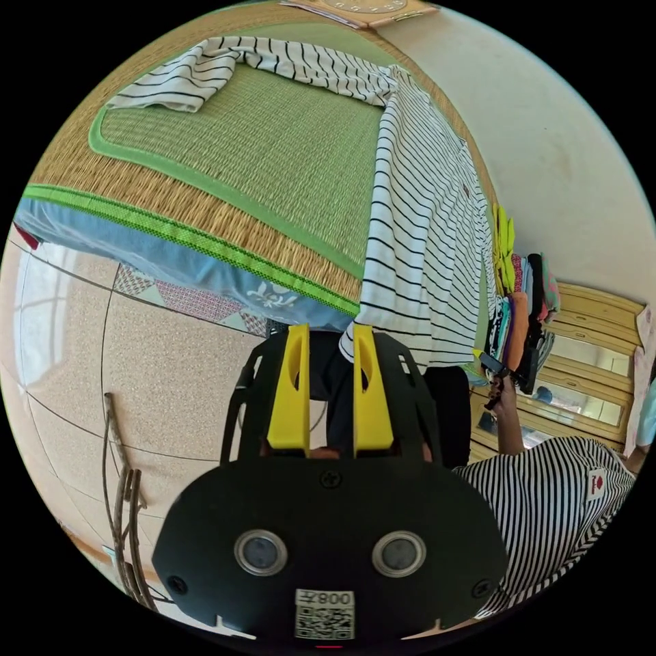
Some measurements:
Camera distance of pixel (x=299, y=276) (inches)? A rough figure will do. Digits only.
7
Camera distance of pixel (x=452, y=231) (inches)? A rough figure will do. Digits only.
13
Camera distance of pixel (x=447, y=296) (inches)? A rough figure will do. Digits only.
13
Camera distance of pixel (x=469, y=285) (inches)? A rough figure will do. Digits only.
17
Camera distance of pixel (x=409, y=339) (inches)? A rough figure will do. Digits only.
10
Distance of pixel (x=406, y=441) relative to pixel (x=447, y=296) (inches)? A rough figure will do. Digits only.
14
